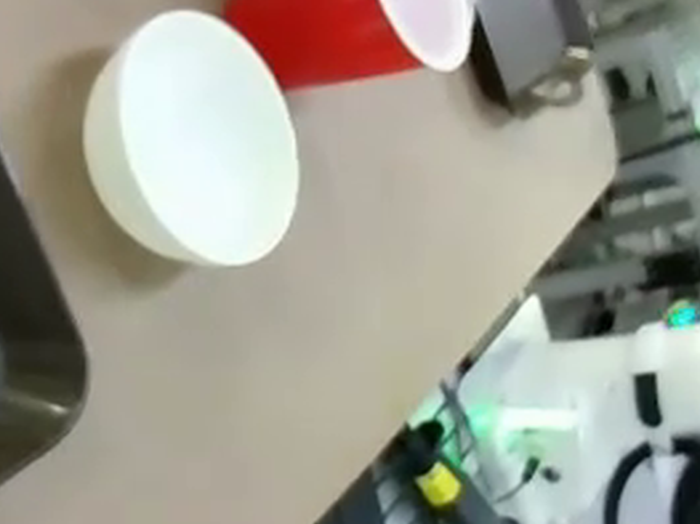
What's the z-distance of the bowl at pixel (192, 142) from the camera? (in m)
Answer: 0.404 meters
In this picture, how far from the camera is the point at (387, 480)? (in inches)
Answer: 31.2 inches
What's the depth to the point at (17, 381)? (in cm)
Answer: 34.6 centimeters
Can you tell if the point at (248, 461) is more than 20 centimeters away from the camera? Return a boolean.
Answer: True
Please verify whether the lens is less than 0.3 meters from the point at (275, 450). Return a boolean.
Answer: False
